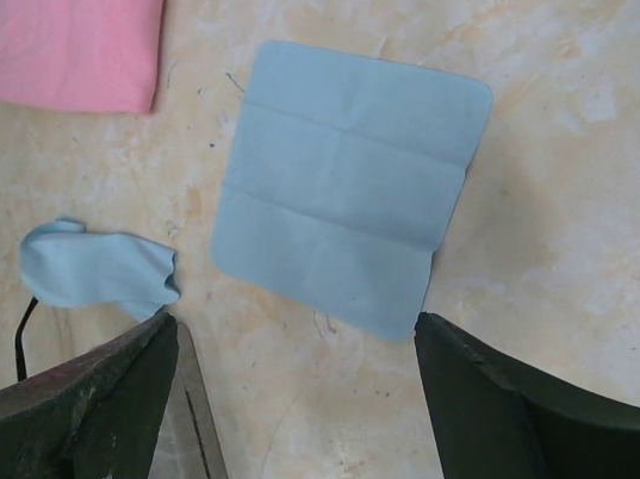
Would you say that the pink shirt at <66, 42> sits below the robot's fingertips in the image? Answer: No
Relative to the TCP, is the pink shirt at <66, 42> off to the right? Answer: No
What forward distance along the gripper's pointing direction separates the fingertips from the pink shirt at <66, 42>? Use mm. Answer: 233
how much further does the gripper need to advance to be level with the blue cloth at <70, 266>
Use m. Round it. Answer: 0.13
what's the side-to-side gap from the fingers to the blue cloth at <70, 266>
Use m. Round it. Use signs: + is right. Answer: -0.17
